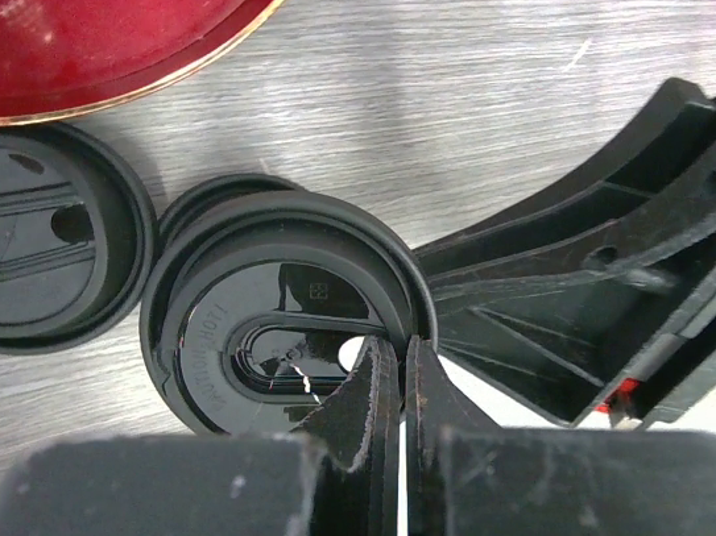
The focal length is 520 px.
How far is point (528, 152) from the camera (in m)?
0.295
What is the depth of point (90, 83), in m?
0.194
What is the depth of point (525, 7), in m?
0.272
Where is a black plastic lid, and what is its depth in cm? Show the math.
Position in the image: (71, 215)
Edges: (72, 127), (72, 345)
Size in the image = 345 - 127 = 218 px
Actual size ≈ 8.4 cm
Depth = focal length · actual size / size in the image = 520 · 8.4 / 218 = 20.0 cm
